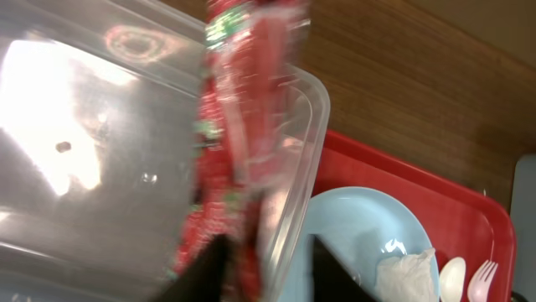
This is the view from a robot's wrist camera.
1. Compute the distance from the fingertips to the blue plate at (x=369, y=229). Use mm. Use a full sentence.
The Euclidean distance from the gripper fingertips to the blue plate at (x=369, y=229) is 208 mm.
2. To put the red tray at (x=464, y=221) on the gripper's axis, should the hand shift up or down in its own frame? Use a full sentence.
For pointing at the red tray at (x=464, y=221), the required vertical shift in the end effector's frame is down.
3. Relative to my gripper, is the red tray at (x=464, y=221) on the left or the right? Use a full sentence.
To line up with the red tray at (x=464, y=221), the gripper must shift right.
